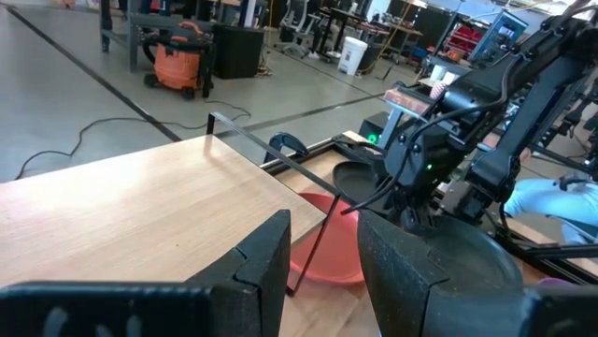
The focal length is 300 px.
Operator: What's nearer the camera in this picture, the point at (116, 89) or the point at (515, 123)?
Robot: point at (515, 123)
Operator: Measure the point at (139, 139) to the point at (515, 123), straight line. I need it in metres. Just the number.
Robot: 2.18
Operator: The point at (236, 104) is how far from the point at (116, 89) in metres? Just the number.
Robot: 1.05
Operator: I need the actual distance from the point at (580, 154) to the point at (190, 94), not the on-screen one. I need it in metres. Just the number.
Robot: 2.95
